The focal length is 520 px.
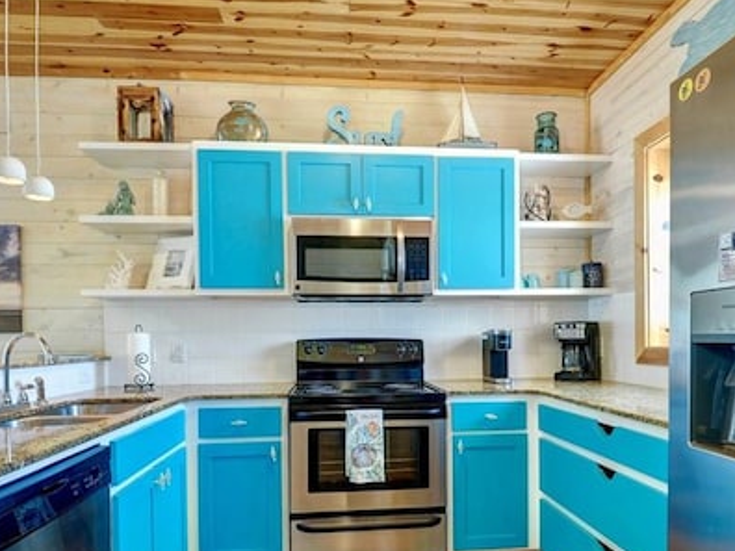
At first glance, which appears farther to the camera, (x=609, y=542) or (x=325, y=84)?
(x=325, y=84)

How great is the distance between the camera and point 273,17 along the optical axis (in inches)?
108

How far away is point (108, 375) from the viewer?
3057 mm

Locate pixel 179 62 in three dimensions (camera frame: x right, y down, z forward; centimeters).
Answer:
(-106, -118, 318)

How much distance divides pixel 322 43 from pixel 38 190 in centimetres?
158

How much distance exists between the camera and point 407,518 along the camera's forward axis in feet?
8.07

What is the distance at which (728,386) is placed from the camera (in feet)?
3.89

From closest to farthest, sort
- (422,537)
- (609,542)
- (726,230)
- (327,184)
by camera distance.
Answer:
(726,230) → (609,542) → (422,537) → (327,184)

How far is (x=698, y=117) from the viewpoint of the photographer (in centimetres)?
126

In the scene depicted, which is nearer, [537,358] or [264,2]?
[264,2]

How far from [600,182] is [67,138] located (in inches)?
126

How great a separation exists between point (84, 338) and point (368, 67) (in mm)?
2295

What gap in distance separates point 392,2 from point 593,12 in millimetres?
973

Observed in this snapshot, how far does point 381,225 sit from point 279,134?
995mm

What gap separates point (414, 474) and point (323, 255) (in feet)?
3.99

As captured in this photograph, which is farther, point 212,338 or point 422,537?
point 212,338

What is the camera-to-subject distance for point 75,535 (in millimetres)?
1345

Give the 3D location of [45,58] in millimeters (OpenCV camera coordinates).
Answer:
(-1764, -1162, 3104)

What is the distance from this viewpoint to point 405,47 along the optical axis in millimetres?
3004

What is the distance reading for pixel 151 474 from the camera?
2.02 meters

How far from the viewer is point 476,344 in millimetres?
3217

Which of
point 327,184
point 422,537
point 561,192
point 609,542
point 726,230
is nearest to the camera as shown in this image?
point 726,230

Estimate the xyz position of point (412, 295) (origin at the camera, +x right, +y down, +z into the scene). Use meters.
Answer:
(0.25, 0.13, 2.85)
